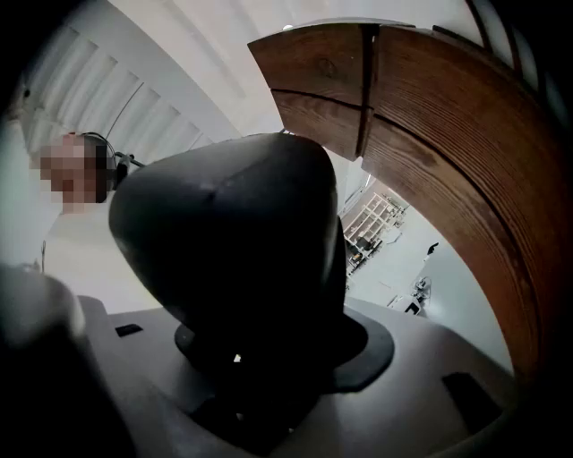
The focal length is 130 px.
The camera is separated from the point at (171, 143) by 36.3 inches.
The depth of the point at (233, 131) is 43.2 inches.
The distance from the camera to the point at (185, 146) is 41.2 inches.
The scene depth at the point at (187, 143) is 41.0 inches.
The distance separating the point at (187, 143) and the point at (171, 143) is roughly 6.4 inches.
In the real scene, the point at (233, 131) and the point at (185, 146) are separated by 20.0 inches, point to point.
